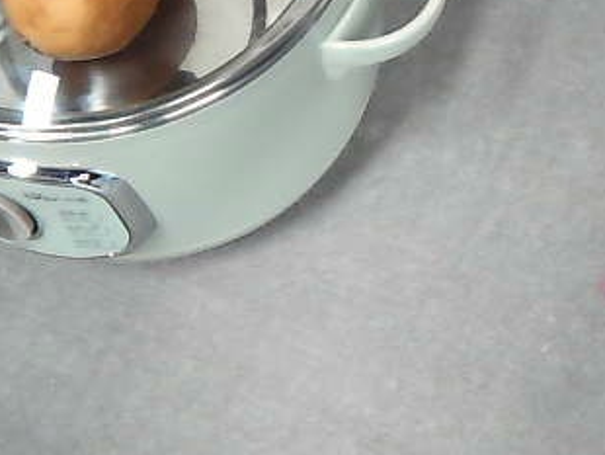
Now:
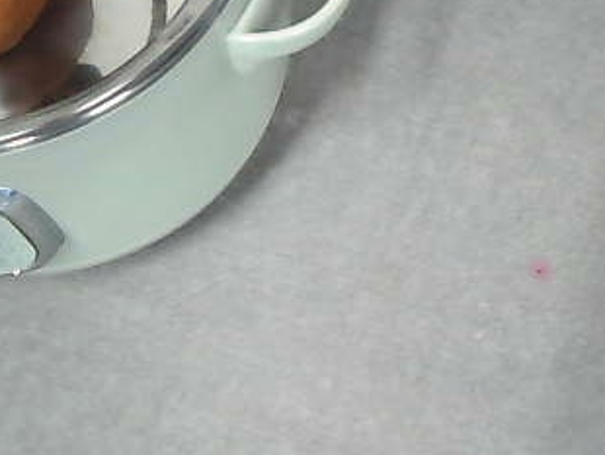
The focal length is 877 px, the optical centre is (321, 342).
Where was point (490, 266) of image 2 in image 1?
[560, 282]
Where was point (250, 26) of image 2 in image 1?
[344, 34]
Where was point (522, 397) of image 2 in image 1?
[583, 412]
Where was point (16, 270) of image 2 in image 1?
[110, 252]
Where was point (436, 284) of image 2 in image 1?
[505, 296]
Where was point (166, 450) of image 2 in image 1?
[234, 436]
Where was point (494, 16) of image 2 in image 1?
[580, 43]
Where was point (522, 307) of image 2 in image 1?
[589, 324]
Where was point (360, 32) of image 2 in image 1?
[447, 52]
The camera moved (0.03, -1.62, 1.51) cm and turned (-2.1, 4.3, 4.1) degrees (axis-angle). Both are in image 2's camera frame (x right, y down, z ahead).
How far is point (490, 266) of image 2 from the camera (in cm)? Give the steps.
Same point in image 1: (560, 282)
Lens distortion: small
Without the rotation = (560, 282) rotated by (2.1, -4.3, -4.1) degrees = (485, 237)
Parallax in y = 237 - 266 = -29 px
Pixels from centre = 237 - 342 = -105 px
Depth = (focal length * move down - pixels from centre * move ahead) / parallax = (877 * (-1.62) - (-105) * 1.51) / (-29) = (-1420.74 - (-158.55)) / (-29) = -1262.19 / (-29) = 43.5 cm
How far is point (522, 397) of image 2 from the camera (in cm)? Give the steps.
Same point in image 1: (583, 412)
Lens distortion: small
Without the rotation = (583, 412) rotated by (2.1, -4.3, -4.1) degrees = (515, 363)
Parallax in y = 363 - 397 = -34 px
Pixels from centre = 363 - 342 = 21 px
Depth = (focal length * move down - pixels from centre * move ahead) / parallax = (877 * (-1.62) - 21 * 1.51) / (-34) = (-1420.74 - 31.71) / (-34) = -1452.45 / (-34) = 42.7 cm
